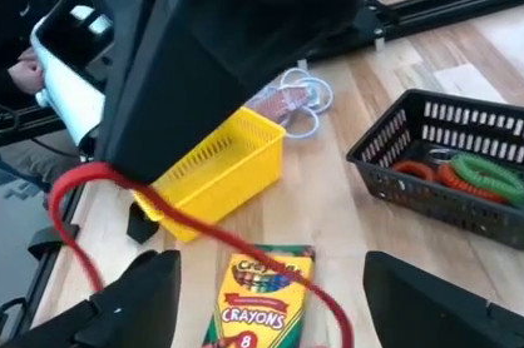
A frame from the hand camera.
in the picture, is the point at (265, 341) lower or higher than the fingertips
Lower.
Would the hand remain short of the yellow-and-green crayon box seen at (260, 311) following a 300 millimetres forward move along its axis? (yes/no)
No.
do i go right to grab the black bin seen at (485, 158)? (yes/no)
Yes.
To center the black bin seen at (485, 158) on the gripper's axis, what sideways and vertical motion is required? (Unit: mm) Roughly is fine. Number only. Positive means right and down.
[219, 40]
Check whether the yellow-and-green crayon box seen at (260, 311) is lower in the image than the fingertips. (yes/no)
Yes.
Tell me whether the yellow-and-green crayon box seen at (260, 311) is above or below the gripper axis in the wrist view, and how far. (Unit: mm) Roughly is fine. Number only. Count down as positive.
139
